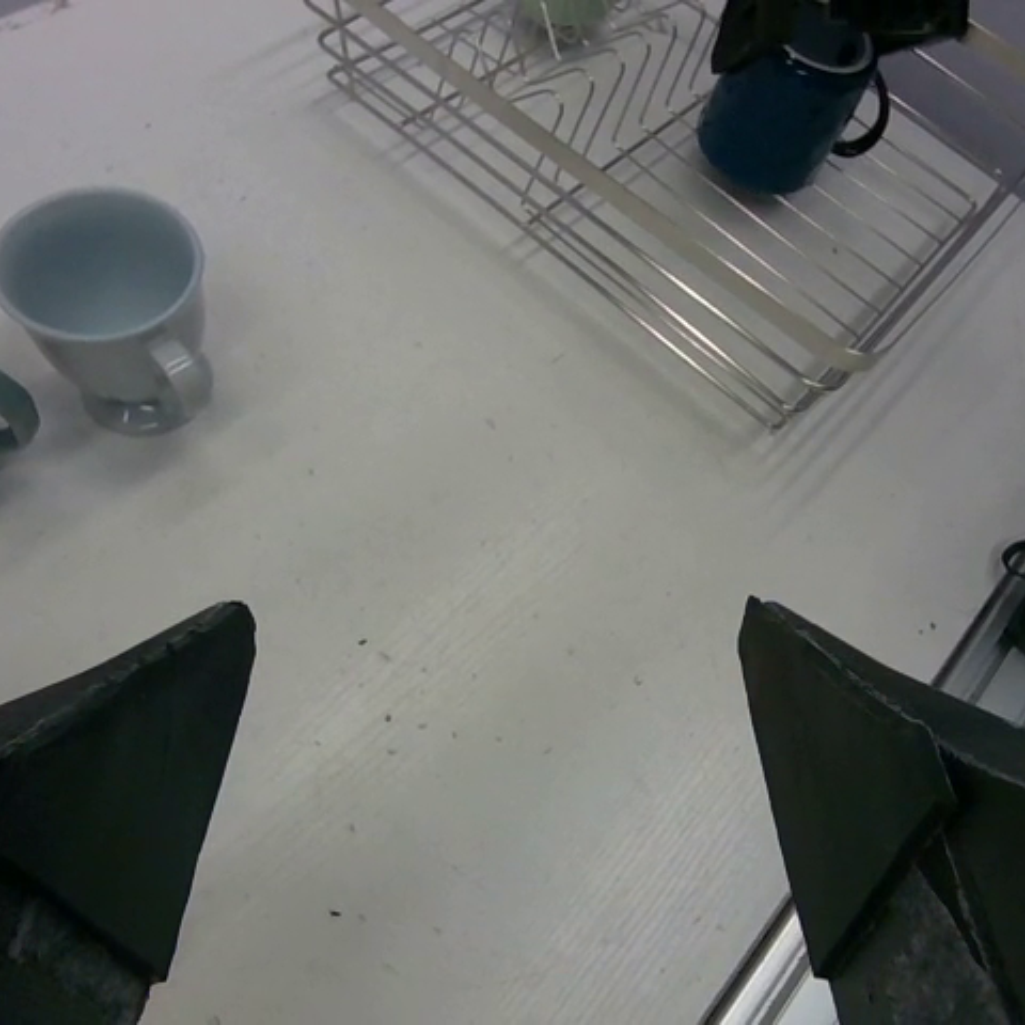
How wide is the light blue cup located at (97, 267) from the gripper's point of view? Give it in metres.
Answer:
That'd be about 0.112 m.
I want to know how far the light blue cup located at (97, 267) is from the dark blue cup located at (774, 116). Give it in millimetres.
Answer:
405 mm
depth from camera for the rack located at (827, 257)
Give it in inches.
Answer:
Maybe 22.4 in.
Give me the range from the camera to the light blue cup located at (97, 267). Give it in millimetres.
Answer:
Approximately 383 mm.
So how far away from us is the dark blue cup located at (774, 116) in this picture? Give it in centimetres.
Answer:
Roughly 52.3 cm from the viewpoint.
